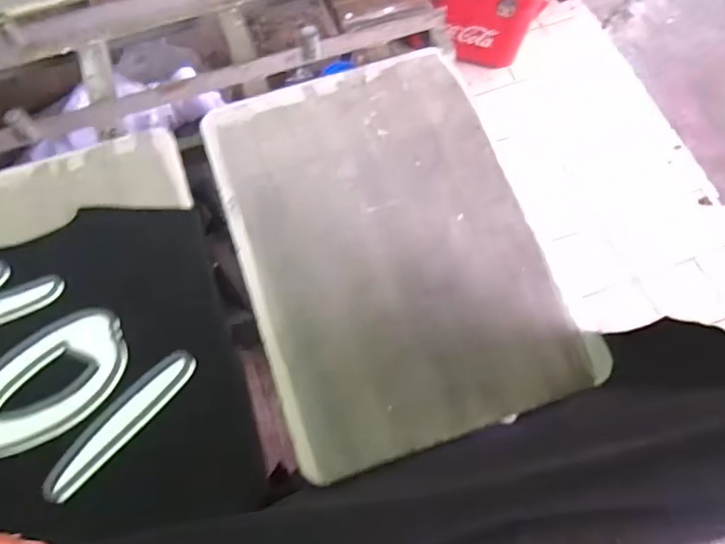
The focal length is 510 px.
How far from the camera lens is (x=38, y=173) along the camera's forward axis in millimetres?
723

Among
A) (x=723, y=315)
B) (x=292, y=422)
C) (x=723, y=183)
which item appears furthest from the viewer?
(x=723, y=183)

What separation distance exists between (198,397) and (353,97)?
0.493 meters

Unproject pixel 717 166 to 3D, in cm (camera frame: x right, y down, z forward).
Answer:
(126.9, -37.8, 191.1)

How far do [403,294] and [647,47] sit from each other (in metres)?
2.057

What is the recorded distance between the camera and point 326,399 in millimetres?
626

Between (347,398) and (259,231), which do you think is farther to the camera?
(259,231)

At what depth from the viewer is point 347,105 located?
0.785 m

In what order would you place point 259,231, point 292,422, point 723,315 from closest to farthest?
point 292,422 < point 259,231 < point 723,315

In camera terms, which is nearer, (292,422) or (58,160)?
(292,422)

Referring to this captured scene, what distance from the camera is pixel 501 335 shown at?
0.669m

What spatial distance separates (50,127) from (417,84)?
56.9cm

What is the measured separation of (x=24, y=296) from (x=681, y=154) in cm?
195.1

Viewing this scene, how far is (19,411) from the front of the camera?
622 mm

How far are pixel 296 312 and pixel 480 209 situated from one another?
29.4 cm

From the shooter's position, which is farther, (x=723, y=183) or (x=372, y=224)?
(x=723, y=183)

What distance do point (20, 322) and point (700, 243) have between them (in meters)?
1.847

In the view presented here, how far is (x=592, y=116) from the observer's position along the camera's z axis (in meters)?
1.908

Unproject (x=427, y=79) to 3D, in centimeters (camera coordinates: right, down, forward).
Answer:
(10.0, -29.9, 80.4)

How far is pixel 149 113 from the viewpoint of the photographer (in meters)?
1.481

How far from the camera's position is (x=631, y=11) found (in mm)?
2228

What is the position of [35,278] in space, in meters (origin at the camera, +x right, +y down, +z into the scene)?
(-0.450, 0.009, 0.683)

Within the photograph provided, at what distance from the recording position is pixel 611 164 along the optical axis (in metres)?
1.759
